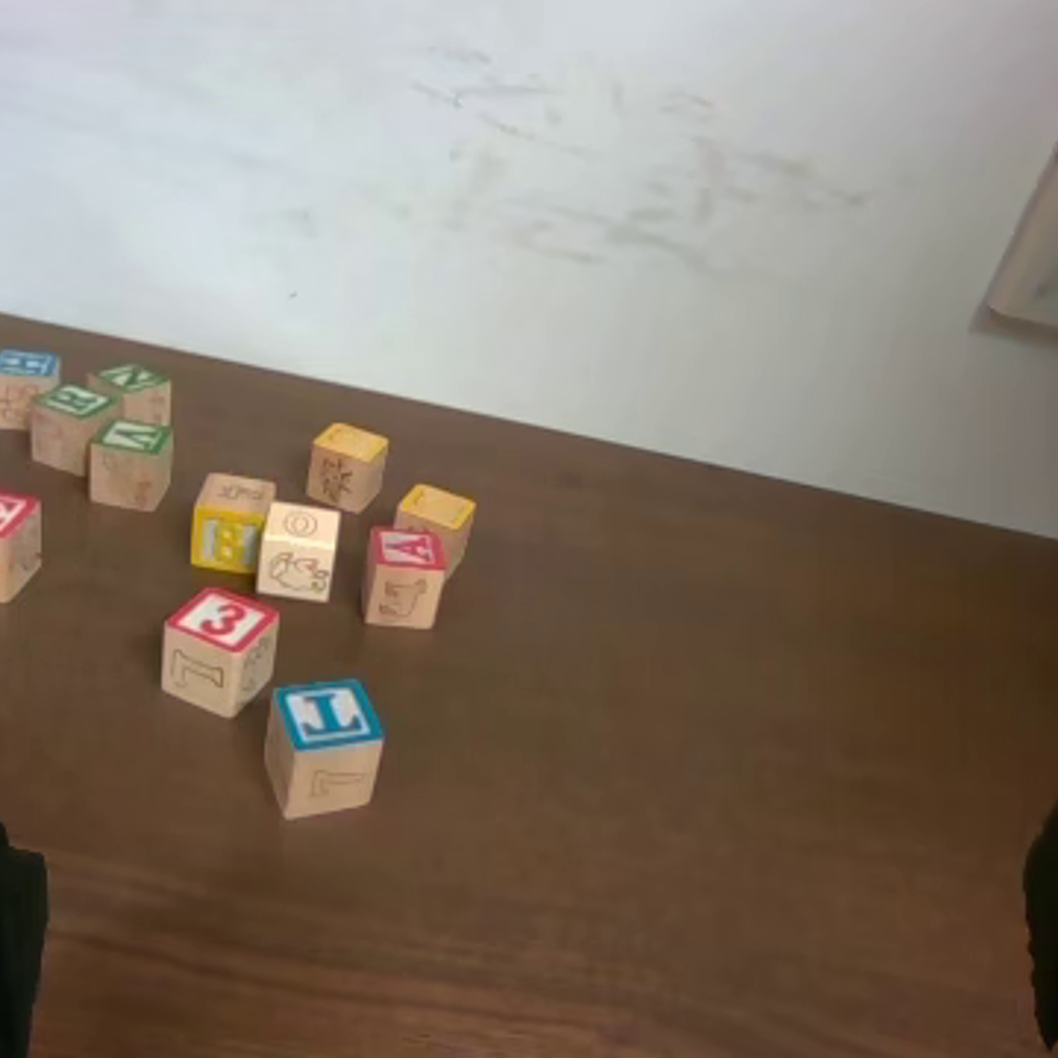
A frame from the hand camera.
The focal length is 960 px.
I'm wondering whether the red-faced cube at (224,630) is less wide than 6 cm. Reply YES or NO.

YES

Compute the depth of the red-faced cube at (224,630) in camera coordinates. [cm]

33.2 cm

